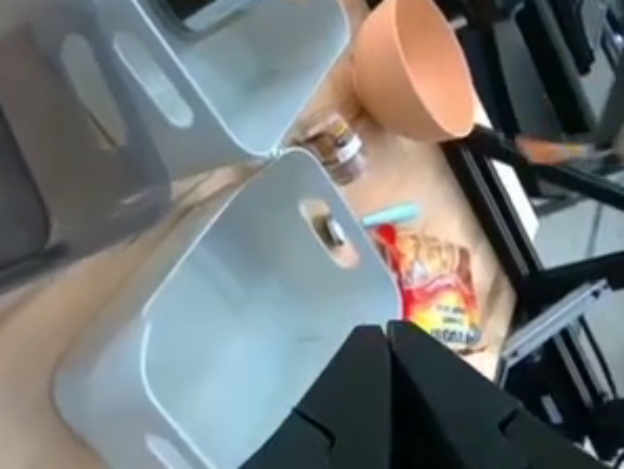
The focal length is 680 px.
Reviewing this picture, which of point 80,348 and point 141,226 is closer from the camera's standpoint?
point 141,226

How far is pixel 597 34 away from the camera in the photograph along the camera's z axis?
125.7 centimetres

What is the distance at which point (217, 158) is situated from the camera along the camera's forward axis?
0.381 m

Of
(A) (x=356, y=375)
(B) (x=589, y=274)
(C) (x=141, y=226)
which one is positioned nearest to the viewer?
(A) (x=356, y=375)

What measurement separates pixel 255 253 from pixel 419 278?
187 millimetres

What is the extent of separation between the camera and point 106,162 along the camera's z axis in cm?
33.4

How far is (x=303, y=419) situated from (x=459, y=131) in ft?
1.992

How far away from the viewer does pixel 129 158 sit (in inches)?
12.78

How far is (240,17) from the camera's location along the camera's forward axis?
1.542 feet

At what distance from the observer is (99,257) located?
1.224 ft

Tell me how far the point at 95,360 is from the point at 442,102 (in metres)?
0.474

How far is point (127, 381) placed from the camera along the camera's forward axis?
280mm

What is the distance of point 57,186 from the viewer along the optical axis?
35.5 centimetres

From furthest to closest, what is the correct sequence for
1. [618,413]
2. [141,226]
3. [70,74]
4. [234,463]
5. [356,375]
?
1. [618,413]
2. [234,463]
3. [70,74]
4. [141,226]
5. [356,375]

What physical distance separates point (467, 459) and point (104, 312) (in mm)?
323

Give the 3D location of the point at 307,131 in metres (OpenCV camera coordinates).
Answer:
(-0.003, -0.082, 0.547)

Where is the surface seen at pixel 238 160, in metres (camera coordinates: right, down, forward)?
(-0.041, -0.041, 0.377)

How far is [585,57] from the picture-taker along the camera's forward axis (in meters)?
1.142

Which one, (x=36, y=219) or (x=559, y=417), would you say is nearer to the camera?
(x=36, y=219)

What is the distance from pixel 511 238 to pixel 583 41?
0.499 meters

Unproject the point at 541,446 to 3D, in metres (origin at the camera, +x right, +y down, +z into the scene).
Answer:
(0.022, 0.021, 0.066)

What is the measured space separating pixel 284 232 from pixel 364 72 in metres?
0.227

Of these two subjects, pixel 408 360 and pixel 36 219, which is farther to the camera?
pixel 36 219
